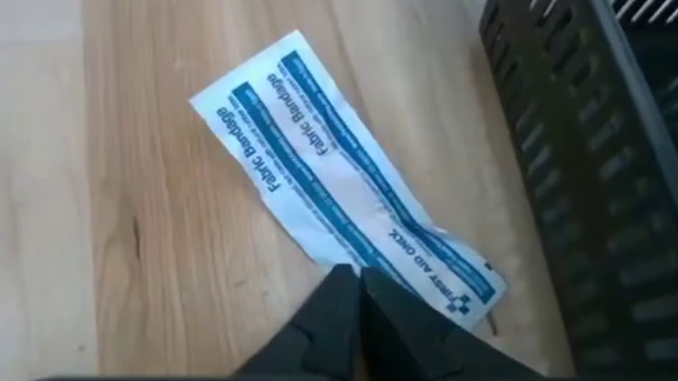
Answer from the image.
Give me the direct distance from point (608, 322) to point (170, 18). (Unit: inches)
5.1 inches

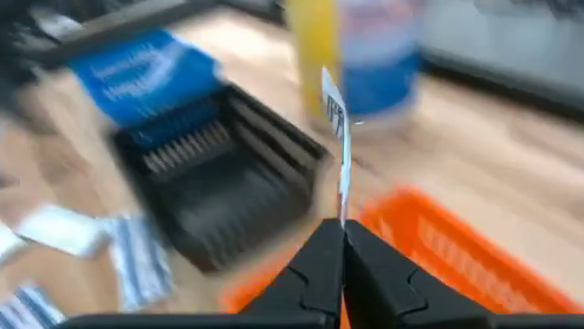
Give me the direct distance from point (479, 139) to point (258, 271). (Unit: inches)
7.9 inches

